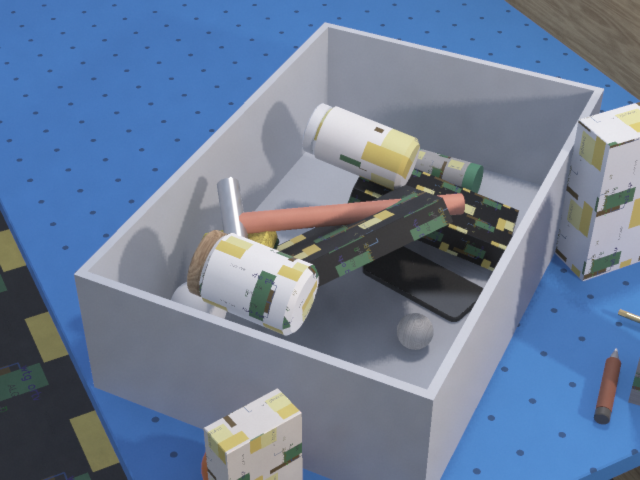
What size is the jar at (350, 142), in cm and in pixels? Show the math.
True span ≈ 14.3 cm
Edges: (307, 125), (413, 167)
Span in pixels = √((413 − 307)² + (167 − 125)²) = 114 px
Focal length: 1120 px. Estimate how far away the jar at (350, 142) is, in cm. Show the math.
Distance = focal length × true span / span in pixels = 1120 × 14.3 / 114 = 140.5 cm
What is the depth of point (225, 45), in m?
1.87
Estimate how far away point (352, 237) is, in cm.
125.1
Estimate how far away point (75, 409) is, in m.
2.27
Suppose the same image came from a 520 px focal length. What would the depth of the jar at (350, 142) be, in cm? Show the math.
Distance = focal length × true span / span in pixels = 520 × 14.3 / 114 = 65.2 cm
